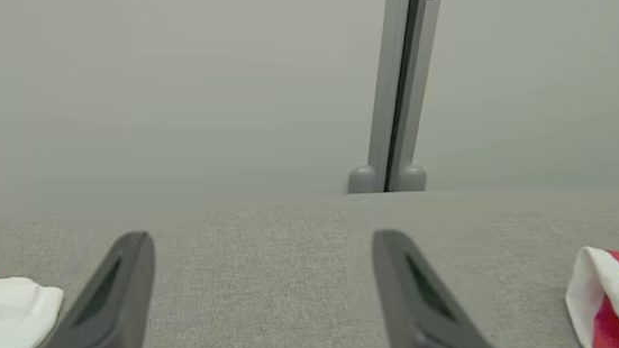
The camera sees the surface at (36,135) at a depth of 0.72 m.
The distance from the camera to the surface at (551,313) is 0.32 m.
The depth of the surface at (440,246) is 0.39 m.
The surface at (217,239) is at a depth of 0.39 m.
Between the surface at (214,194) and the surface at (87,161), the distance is 0.18 m.
